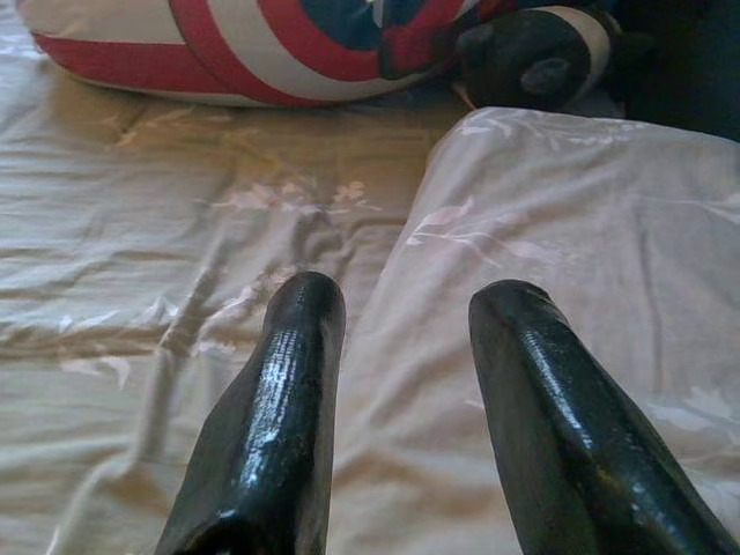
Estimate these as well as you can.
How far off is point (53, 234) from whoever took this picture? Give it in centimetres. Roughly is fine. Its depth is about 46 centimetres.
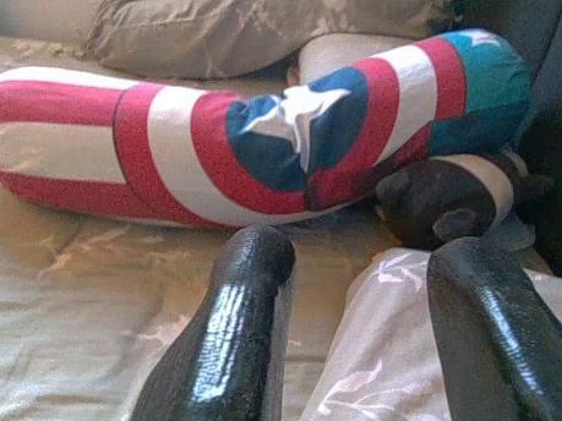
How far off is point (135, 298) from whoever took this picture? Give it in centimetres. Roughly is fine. Its depth is about 62 centimetres.
